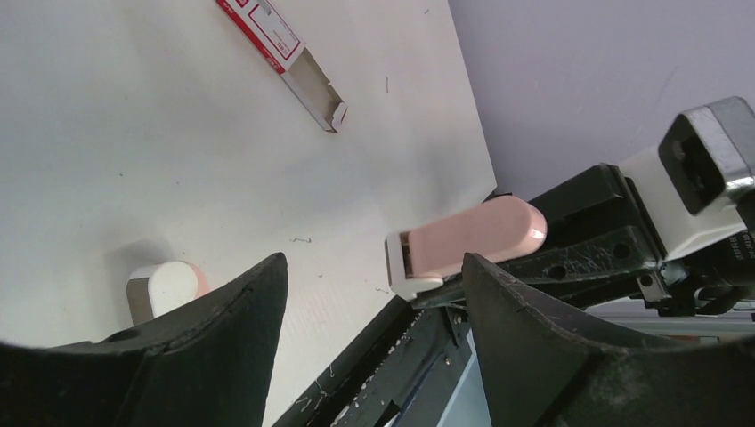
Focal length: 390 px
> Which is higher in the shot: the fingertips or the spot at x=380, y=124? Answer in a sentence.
In the shot, the spot at x=380, y=124 appears higher than the fingertips.
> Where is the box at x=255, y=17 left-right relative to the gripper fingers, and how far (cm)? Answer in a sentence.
For the fingers to line up with the box at x=255, y=17, the hand should shift 9.1cm left.
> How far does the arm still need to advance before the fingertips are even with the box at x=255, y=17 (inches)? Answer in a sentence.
Along where the gripper points, the separation between its tips and the box at x=255, y=17 is 8.5in.
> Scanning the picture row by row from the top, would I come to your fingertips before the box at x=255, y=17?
No.
